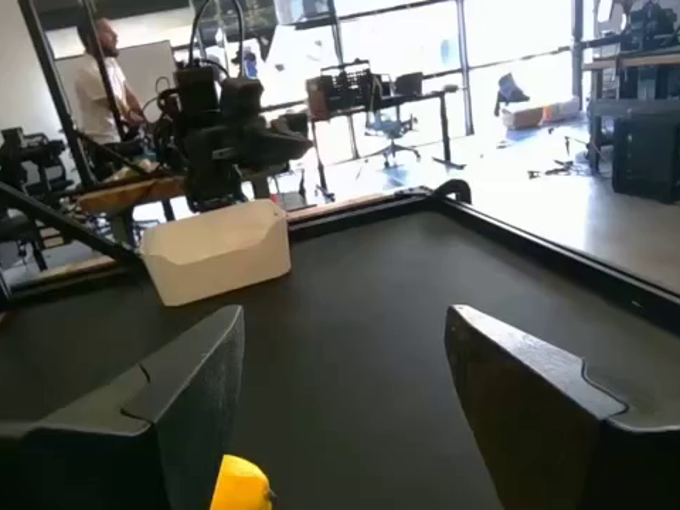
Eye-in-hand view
Query: Which has the lower depth value, point (163, 441) or point (529, 217)? Answer in JSON.
Result: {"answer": "point (163, 441)"}
Query: What's the depth of point (648, 177) in this frame in feet? Round it. Answer in JSON.
Result: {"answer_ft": 11}
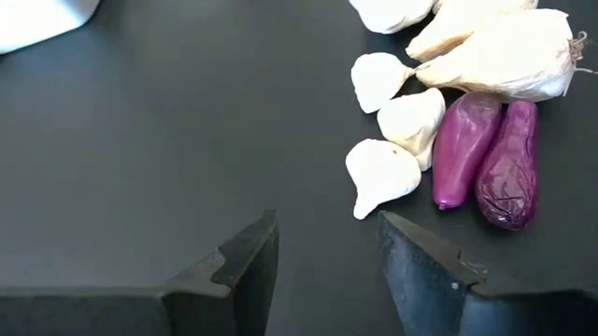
Query: Which has the lower depth value, point (208, 101) or point (346, 72)? Answer in JSON.
Result: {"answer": "point (346, 72)"}
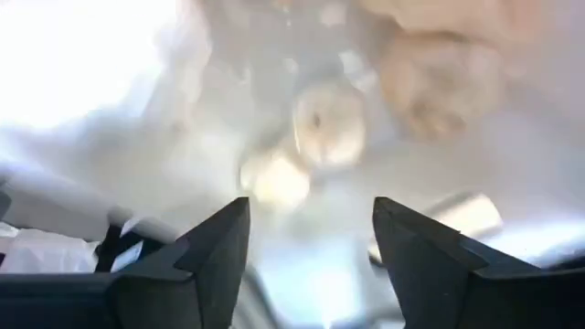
Query: Which has the lower depth value, point (90, 314) or point (205, 280)? Answer in JSON.
Result: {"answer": "point (90, 314)"}
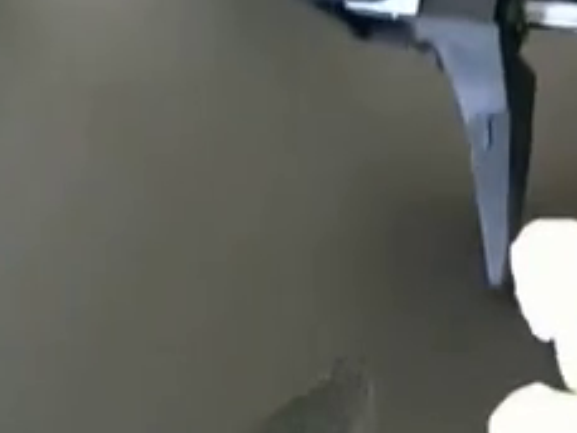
Query: Which has the lower depth value, point (490, 154) or point (248, 225)? Answer in JSON.
Result: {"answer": "point (490, 154)"}
